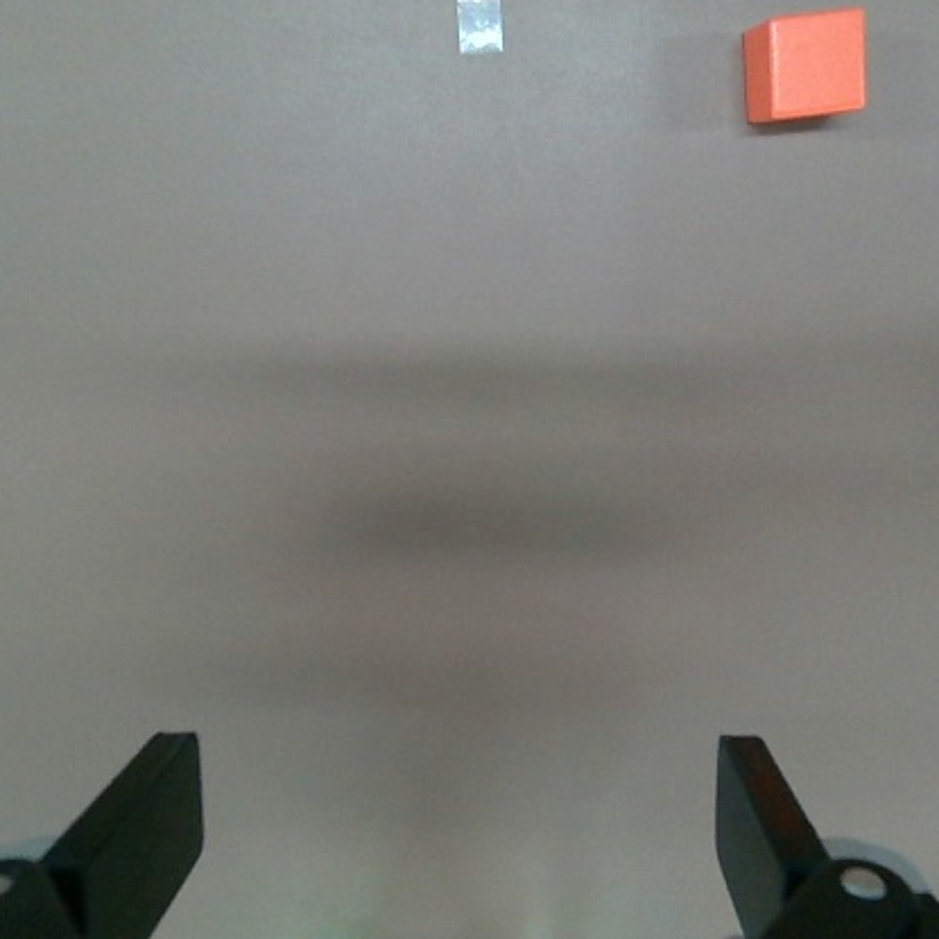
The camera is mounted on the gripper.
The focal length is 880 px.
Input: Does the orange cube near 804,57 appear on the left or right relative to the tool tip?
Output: Right.
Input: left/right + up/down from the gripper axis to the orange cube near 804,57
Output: You'd move 15.7cm right and 22.4cm up.
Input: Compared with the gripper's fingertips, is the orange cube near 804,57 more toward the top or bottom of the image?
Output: The orange cube near 804,57 is nearer the top of the image than the gripper's fingertips.
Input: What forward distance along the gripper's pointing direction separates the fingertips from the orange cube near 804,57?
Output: 30.3cm from the fingertips.
